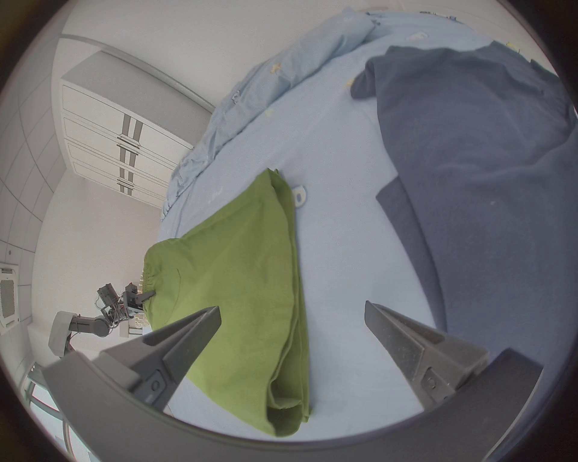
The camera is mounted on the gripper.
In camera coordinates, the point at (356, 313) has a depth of 3.7 in.
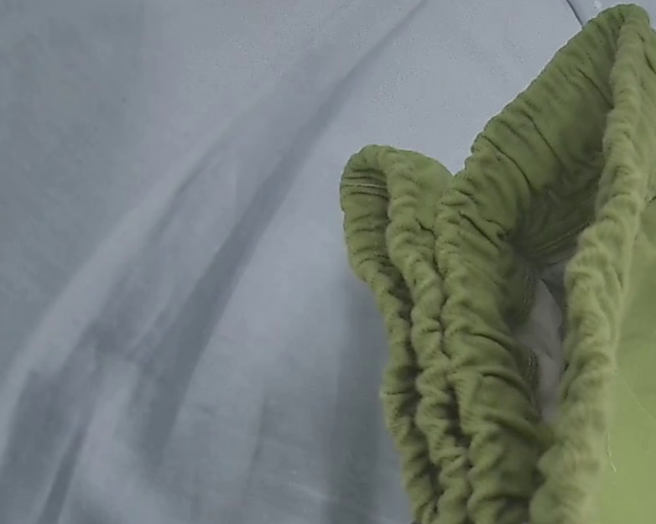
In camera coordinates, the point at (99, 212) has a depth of 3.6 in.
